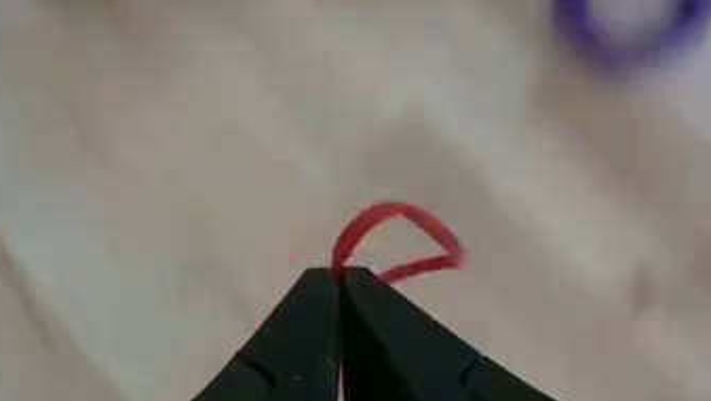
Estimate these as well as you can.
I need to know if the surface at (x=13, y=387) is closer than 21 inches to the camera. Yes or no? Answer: Yes
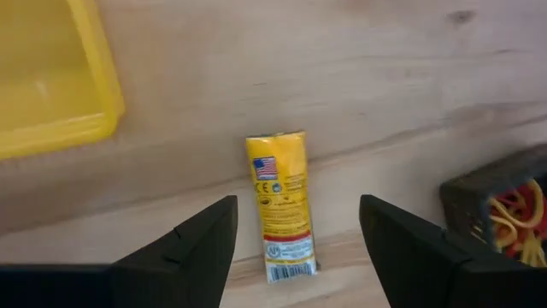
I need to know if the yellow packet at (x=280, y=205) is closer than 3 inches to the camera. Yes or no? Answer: No
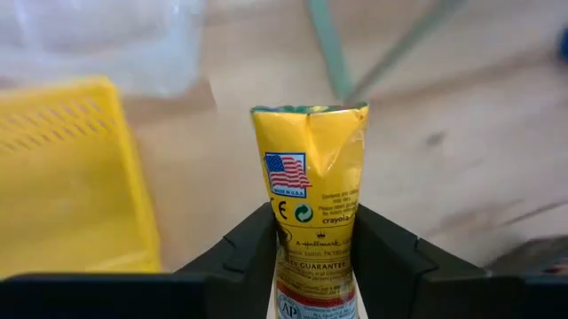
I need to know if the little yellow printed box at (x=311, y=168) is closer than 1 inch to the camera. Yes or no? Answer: No
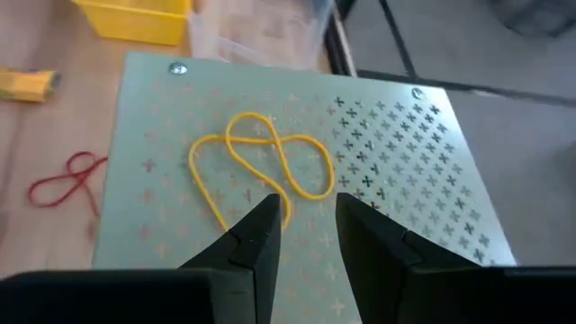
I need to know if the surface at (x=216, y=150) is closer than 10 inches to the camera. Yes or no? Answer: Yes
